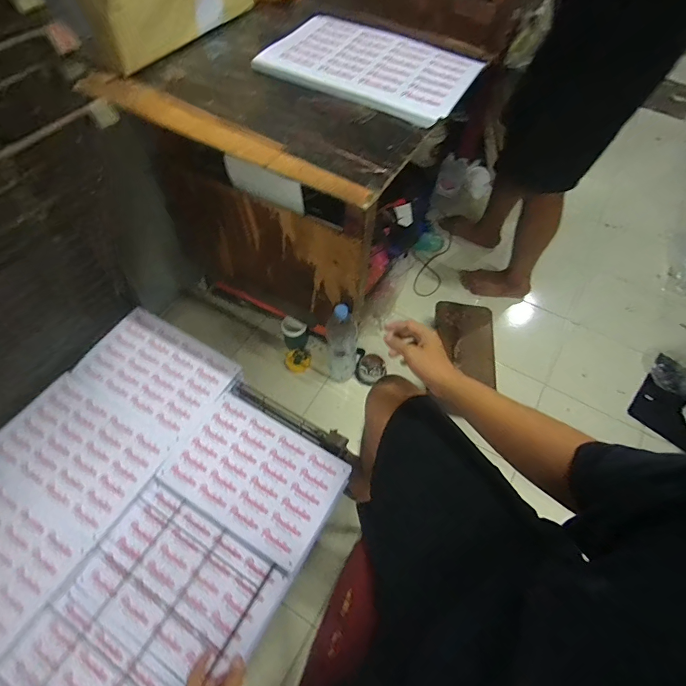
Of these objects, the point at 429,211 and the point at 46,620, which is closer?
the point at 46,620

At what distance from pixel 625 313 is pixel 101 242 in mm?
1675

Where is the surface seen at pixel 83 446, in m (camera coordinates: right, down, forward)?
(-0.527, 0.211, 0.803)

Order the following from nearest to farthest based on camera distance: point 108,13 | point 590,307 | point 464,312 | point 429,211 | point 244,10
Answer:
point 108,13, point 244,10, point 464,312, point 590,307, point 429,211

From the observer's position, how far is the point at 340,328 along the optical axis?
1.104m

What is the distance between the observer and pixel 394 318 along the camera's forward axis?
136.7 centimetres

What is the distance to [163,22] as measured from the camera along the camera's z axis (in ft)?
2.133

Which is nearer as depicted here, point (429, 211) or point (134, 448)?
point (134, 448)

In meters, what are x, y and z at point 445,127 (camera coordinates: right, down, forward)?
(0.370, -0.781, 1.435)

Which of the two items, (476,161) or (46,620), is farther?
(476,161)

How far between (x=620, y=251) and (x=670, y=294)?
25.0 cm

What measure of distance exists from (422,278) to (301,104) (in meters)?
0.945

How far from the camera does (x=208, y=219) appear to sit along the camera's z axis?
3.461 ft

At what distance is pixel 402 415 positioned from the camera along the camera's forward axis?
648mm

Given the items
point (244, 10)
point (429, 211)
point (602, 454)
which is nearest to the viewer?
point (602, 454)

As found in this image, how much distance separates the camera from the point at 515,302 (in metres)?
1.466

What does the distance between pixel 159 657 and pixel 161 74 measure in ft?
3.160

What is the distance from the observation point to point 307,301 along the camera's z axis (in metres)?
1.124

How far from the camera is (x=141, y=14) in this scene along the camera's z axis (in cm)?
61.1

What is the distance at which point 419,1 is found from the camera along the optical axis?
2.592ft

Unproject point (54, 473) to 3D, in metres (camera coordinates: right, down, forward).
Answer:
(-0.565, 0.255, 0.774)

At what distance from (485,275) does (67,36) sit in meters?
1.365

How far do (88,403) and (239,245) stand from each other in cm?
52.8
